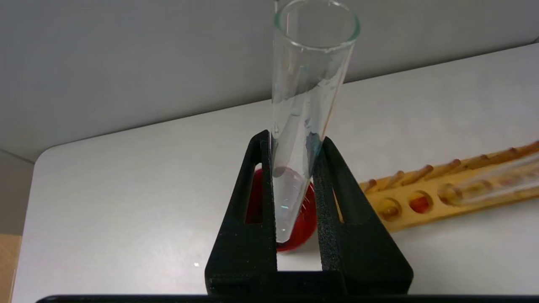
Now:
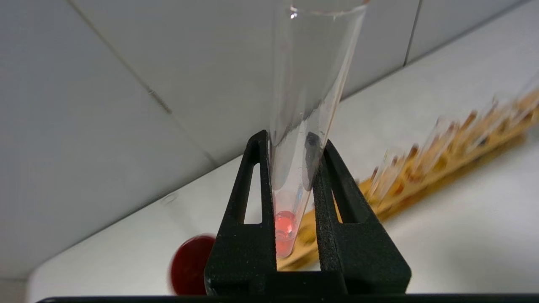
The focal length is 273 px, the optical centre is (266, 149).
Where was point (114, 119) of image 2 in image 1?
out of view
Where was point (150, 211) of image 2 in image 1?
[190, 123]
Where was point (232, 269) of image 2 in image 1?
on the gripper
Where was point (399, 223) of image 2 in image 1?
[493, 213]
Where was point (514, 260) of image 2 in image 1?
out of view
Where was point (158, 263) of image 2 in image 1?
[193, 184]
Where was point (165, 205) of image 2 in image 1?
[209, 120]
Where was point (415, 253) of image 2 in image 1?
[507, 252]
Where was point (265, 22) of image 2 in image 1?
out of view
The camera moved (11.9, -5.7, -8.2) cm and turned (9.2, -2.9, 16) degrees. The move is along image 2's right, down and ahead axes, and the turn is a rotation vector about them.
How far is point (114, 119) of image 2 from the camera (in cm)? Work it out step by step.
Same point in image 1: out of view, so can't triangulate
Estimated depth ≈ 34.5 cm
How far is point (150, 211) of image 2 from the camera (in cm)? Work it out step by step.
Same point in image 1: (190, 123)
Lens distortion: small
Corrected for the turn = (190, 123) rotated by (-9.2, 2.9, -16) degrees = (206, 186)
Shift in x = 206 - 150 = 56 px
Pixels from centre = 206 - 266 = -60 px
Depth = (focal length × move right - pixels from centre × move ahead) / shift = (273 × 11.9 - (-60) × (-8.2)) / 56 = (3248.7 - 492) / 56 = 2756.7 / 56 = 49.2 cm
